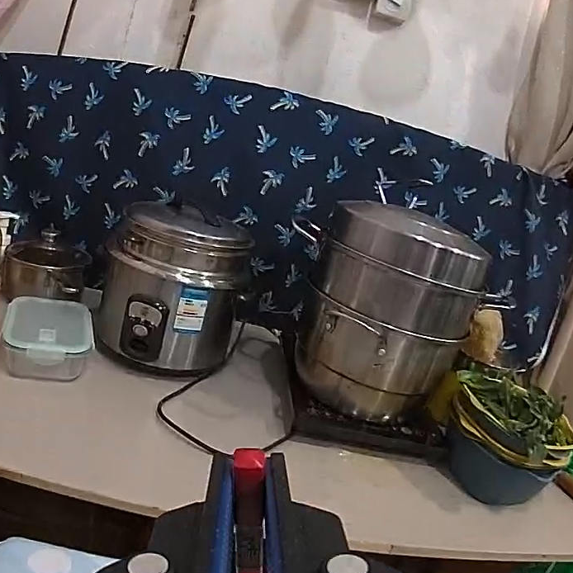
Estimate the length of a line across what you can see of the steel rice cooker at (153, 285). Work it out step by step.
Real size: about 22.7 cm
Edge pixels: (105, 271), (235, 310)
Apparent size = sqrt((235 - 105)^2 + (310 - 271)^2) = 136 px
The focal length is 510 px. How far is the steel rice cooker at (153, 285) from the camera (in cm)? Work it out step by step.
Distance = focal length * real size / apparent size = 510 * 22.7 / 136 = 85.1 cm
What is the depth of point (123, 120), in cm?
95.2
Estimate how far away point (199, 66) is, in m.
1.007
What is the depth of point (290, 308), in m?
1.146
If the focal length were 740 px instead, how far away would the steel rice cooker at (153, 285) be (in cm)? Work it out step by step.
Distance = focal length * real size / apparent size = 740 * 22.7 / 136 = 123.5 cm
